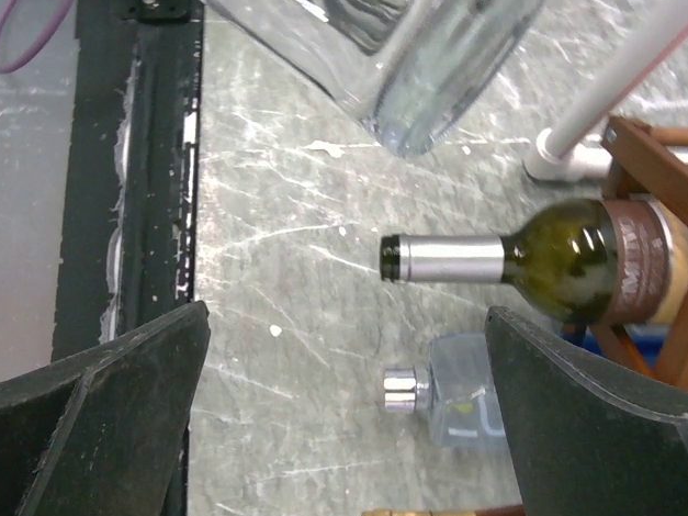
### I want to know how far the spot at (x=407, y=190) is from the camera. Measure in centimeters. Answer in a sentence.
Measured from the camera, the spot at (x=407, y=190) is 44 centimeters away.

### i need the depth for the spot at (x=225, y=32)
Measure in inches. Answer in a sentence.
The spot at (x=225, y=32) lies at roughly 19 inches from the camera.

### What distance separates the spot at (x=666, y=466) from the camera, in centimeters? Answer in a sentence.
The spot at (x=666, y=466) sits 6 centimeters from the camera.

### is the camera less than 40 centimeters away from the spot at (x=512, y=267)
Yes

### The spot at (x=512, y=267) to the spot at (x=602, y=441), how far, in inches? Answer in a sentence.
The real-world distance between the spot at (x=512, y=267) and the spot at (x=602, y=441) is approximately 8 inches.

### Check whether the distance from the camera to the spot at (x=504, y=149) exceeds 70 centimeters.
No

